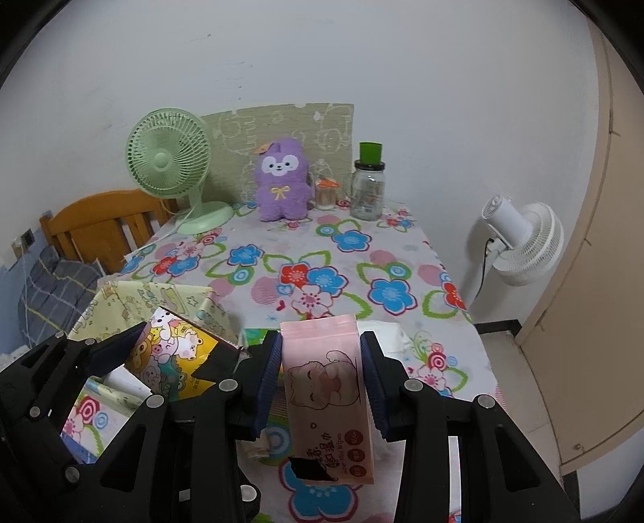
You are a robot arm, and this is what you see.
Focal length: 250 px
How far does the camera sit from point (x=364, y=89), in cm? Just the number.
50.2
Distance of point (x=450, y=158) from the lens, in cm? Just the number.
60.1
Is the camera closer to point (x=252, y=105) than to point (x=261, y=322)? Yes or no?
No
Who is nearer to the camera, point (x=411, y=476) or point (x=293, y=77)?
point (x=411, y=476)
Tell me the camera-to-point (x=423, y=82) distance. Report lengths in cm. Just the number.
47.0
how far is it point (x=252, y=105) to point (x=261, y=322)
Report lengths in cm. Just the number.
55.8
